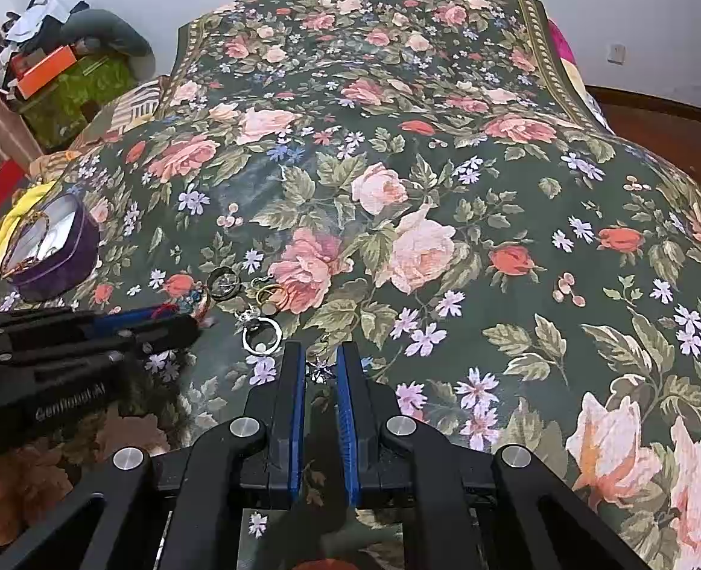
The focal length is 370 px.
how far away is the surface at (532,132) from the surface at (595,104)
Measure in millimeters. 498
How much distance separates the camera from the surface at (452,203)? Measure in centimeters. 17.9
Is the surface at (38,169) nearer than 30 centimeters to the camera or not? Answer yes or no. No.
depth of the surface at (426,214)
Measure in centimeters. 18.4
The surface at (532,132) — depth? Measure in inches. 8.1
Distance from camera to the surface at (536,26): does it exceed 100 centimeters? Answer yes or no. No.
